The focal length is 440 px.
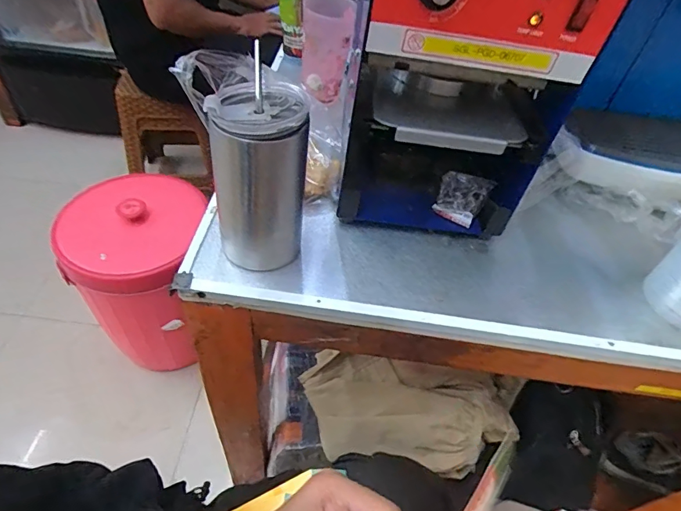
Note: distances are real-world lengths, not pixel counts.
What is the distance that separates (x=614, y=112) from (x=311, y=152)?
430mm

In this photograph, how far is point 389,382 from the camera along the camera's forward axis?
70.8 centimetres

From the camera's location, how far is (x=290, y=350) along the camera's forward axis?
0.838 m

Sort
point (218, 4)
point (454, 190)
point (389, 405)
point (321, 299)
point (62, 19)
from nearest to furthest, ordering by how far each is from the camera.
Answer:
point (321, 299)
point (454, 190)
point (389, 405)
point (218, 4)
point (62, 19)

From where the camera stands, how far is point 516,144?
459mm

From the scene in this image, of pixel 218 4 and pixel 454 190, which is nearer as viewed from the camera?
pixel 454 190

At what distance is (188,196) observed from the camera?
108.8 centimetres

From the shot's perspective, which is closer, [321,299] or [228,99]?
[228,99]

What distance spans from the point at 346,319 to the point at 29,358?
1488mm

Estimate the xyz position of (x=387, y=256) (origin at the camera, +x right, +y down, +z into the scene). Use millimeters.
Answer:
(54, 2, 507)

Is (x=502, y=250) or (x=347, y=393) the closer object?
(x=502, y=250)

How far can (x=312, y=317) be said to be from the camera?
46.7cm

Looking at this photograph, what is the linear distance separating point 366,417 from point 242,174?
0.452 metres

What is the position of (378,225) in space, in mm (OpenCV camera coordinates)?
(47, -36, 542)

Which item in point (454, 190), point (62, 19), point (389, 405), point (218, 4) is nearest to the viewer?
point (454, 190)

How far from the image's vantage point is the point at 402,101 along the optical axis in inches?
20.81

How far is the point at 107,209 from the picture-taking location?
1062mm

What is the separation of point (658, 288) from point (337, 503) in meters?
0.462

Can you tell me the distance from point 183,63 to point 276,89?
182 mm

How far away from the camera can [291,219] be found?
452 mm

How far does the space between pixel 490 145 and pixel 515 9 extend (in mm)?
125

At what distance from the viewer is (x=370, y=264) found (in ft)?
1.633

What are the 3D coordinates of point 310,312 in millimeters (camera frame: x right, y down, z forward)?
(-31, 59, 461)
